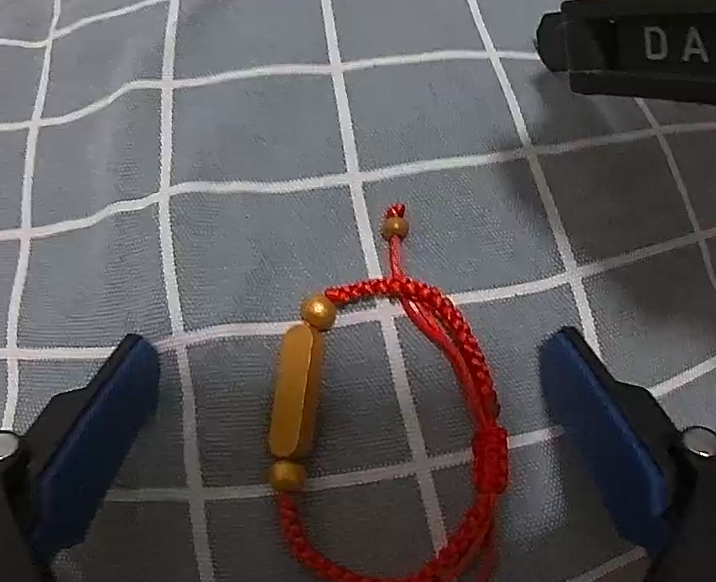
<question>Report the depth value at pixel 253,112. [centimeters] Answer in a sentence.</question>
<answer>The distance between the camera and pixel 253,112 comes out to 13.2 cm.</answer>
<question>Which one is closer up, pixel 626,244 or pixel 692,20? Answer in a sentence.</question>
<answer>Comparing pixel 626,244 with pixel 692,20, the nearer to the camera is pixel 692,20.</answer>
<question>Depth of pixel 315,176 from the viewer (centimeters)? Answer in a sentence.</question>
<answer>Pixel 315,176 has a depth from the camera of 12.8 cm.</answer>
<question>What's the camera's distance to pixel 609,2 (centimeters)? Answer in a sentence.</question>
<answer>Relative to the camera, pixel 609,2 sits at a depth of 8.2 cm.</answer>
